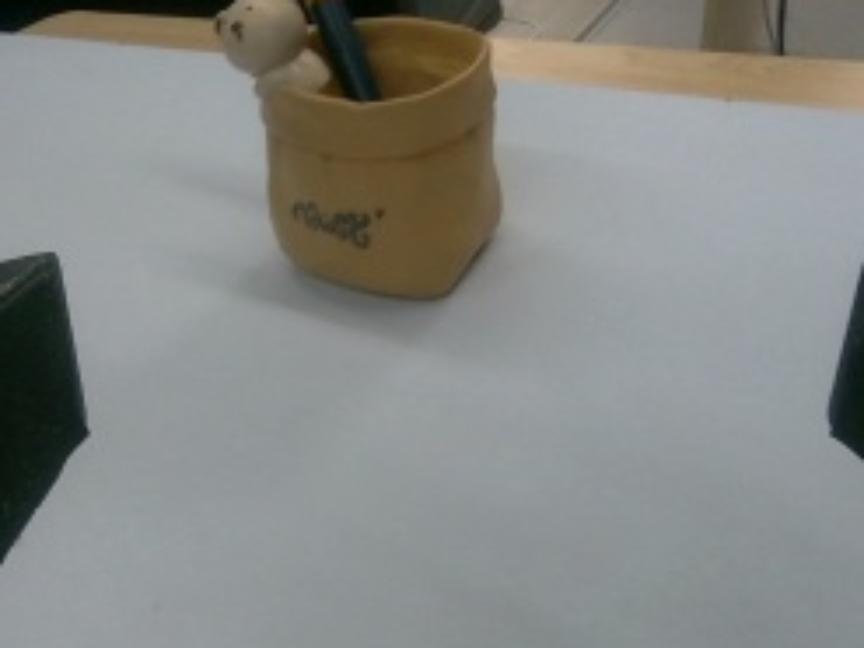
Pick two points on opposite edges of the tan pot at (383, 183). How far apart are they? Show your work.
True span: about 10.0 cm
Edges: (376, 19), (386, 292)
Span in pixels = sqrt((386 - 376)^2 + (292 - 19)^2) = 273 px
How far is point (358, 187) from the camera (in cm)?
24.5
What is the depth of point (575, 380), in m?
0.23
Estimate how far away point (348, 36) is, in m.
0.25
